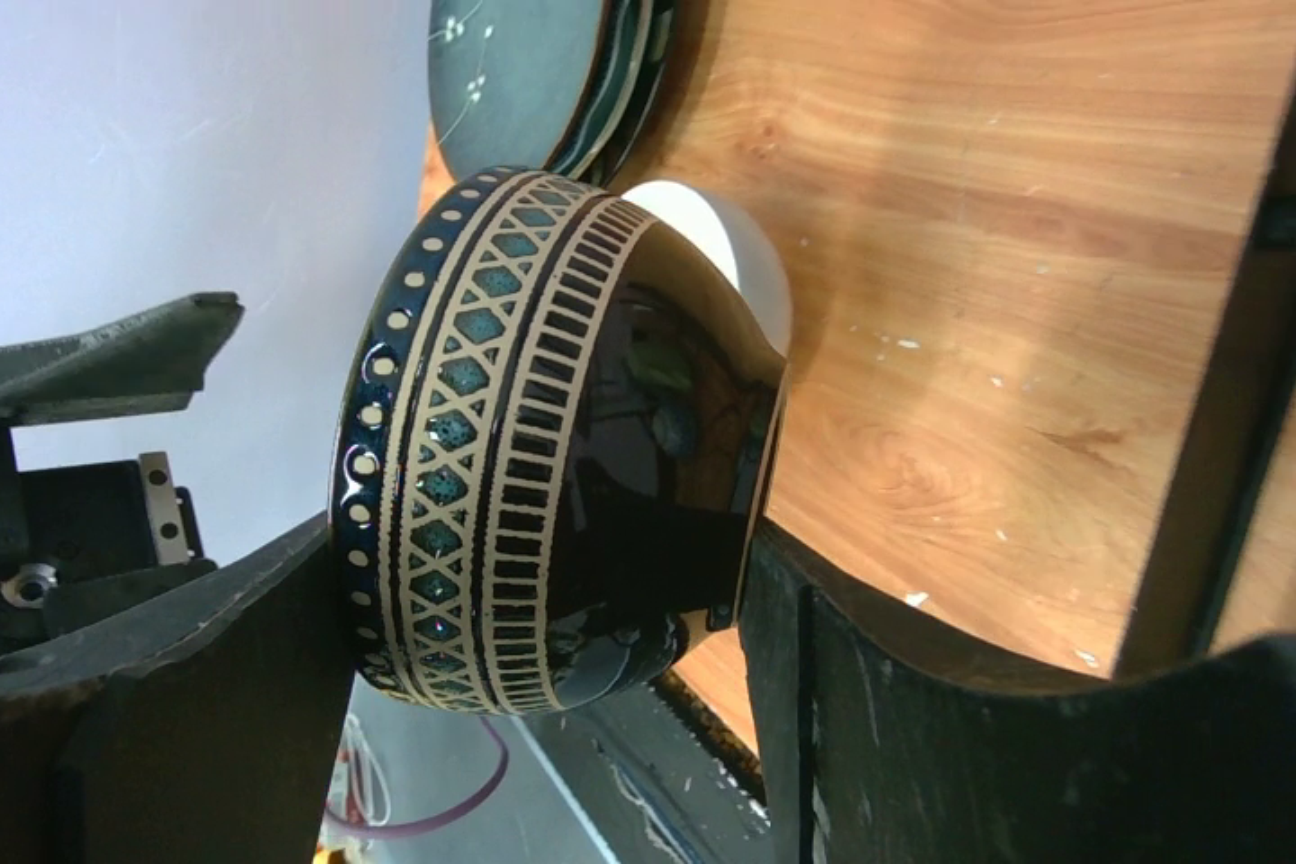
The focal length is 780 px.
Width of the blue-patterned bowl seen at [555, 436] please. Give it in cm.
6.7 cm.
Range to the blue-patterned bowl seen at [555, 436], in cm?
11.0 cm.
